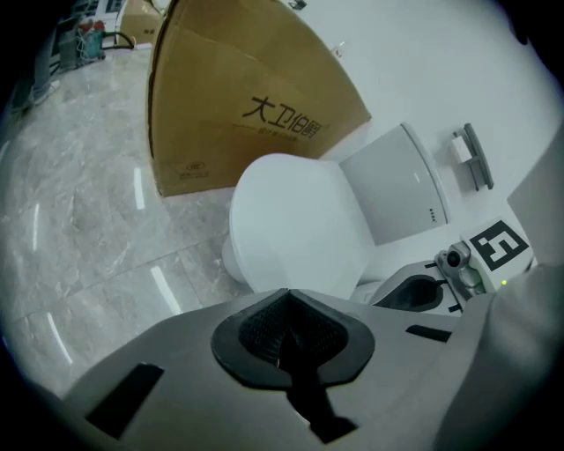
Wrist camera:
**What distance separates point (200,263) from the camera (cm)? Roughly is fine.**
44 centimetres.

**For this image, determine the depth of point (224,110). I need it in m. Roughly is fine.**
0.25 metres.

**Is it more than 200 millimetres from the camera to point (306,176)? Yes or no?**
Yes.

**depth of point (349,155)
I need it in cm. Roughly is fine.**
65 centimetres.

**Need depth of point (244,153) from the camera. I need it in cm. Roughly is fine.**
45 centimetres.

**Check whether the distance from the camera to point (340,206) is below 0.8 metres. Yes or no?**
Yes.

